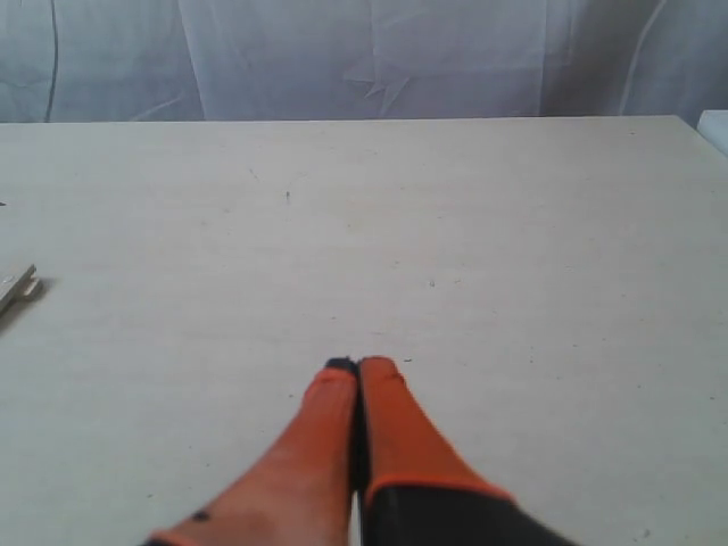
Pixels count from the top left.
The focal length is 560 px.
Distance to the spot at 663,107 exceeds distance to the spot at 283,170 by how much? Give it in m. About 0.193m.
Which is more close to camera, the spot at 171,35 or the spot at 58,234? The spot at 58,234.
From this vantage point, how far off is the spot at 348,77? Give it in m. About 0.771m.
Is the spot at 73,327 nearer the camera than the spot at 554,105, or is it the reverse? The spot at 73,327.
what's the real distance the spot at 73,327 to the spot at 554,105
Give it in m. About 0.652m.
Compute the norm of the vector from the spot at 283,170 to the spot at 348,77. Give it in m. About 0.257m.
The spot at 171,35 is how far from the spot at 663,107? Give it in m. About 0.674m.
